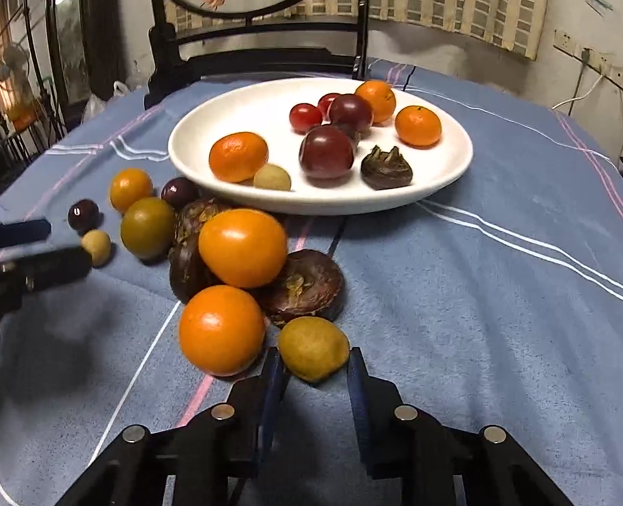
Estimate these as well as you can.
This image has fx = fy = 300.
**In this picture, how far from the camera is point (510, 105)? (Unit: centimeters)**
40.8 centimeters

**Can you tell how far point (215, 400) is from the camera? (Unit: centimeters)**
11.6 centimeters

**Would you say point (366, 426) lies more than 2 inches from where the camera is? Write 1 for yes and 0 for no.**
1

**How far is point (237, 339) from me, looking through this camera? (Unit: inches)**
4.2 inches

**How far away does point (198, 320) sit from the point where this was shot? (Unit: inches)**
4.3 inches

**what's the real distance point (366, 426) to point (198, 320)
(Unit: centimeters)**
7.4 centimeters

